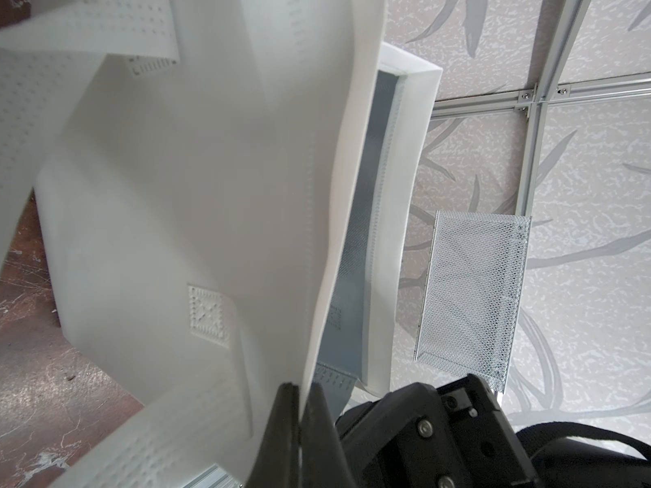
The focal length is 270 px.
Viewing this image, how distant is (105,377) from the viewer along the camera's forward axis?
267 mm

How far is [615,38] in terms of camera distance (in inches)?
20.96

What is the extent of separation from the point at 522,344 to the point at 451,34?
657mm

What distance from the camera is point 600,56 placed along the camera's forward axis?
574mm

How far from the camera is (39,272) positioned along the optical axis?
0.698 feet

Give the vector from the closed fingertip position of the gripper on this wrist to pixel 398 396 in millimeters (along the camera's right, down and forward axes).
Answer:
(45, 22, 47)

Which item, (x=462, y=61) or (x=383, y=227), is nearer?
(x=383, y=227)

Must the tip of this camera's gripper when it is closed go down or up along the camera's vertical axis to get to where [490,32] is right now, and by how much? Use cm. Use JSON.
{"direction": "up", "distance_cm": 42.5}

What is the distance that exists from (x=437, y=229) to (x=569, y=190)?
281mm

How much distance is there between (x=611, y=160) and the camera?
638 mm

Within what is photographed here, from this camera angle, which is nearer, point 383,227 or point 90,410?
point 383,227

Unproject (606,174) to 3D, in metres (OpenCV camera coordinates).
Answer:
(0.596, -0.140, 0.642)

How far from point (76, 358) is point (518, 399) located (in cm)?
85.4

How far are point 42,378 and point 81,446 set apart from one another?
85 mm

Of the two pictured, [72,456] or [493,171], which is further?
[493,171]

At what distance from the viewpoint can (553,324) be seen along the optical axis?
666mm

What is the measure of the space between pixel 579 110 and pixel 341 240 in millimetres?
859

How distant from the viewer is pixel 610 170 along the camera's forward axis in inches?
25.16

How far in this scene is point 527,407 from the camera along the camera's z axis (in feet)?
2.231

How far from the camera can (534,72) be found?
2.082ft

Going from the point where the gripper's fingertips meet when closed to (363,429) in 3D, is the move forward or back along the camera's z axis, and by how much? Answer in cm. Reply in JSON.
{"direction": "forward", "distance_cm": 2.4}

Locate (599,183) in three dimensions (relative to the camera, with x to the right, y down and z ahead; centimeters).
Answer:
(58.7, -12.3, 64.5)

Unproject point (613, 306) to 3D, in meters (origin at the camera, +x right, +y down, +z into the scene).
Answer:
(0.592, 0.121, 0.625)

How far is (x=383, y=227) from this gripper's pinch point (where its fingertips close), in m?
0.144

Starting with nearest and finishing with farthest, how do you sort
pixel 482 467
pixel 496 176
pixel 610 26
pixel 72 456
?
pixel 482 467
pixel 72 456
pixel 610 26
pixel 496 176

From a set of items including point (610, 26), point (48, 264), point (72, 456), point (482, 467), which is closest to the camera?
point (482, 467)

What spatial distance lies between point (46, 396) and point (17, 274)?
11.1 cm
